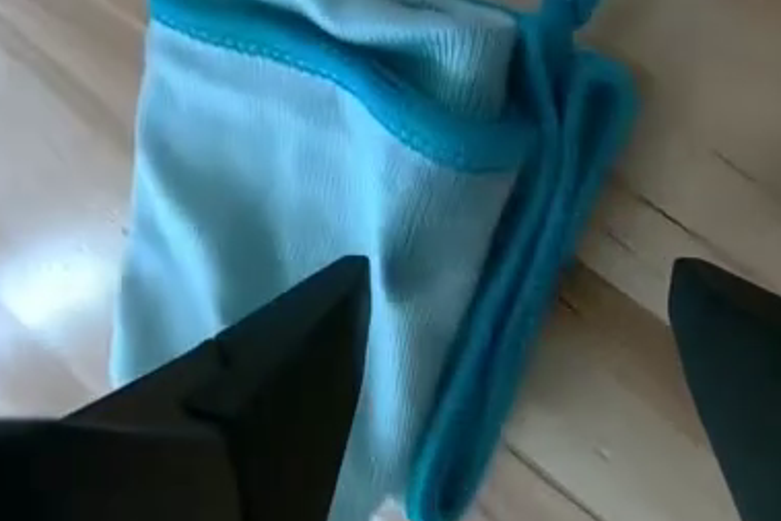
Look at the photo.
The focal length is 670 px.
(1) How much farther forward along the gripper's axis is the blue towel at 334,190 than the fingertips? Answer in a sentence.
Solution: The blue towel at 334,190 lies ahead of the gripper tips, along the gripper axis, by 1.8 centimeters.
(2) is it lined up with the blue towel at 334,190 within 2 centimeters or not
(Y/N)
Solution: N.
